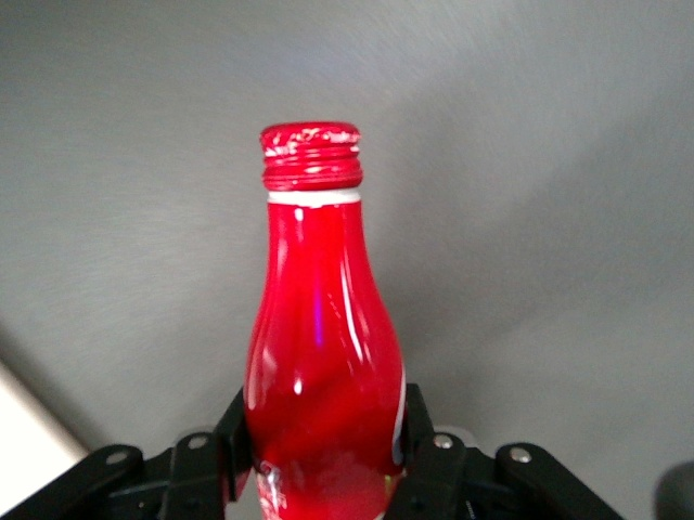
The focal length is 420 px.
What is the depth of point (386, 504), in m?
0.13
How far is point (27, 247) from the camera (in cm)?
18.9
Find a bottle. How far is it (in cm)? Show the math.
Pixel: (323, 389)
Opposite edges: (256, 321), (389, 321)
Size in the image = 389 - 256 = 133 px
Physical size ~ 4.0 cm
Depth = focal length * physical size / size in the image = 420 * 4.0 / 133 = 12.6 cm
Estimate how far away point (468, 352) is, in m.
0.20
